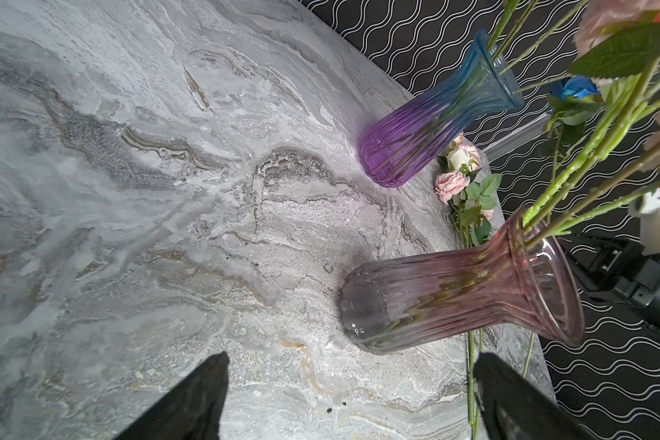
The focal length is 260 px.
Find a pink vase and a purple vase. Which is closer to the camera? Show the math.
Pink vase: pixel (411, 301), depth ≈ 24.8 cm
Purple vase: pixel (411, 136), depth ≈ 39.0 cm
Depths: 24.8 < 39.0
Closer to the camera: pink vase
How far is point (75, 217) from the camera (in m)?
0.199
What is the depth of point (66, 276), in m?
0.185
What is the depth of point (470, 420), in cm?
39.0
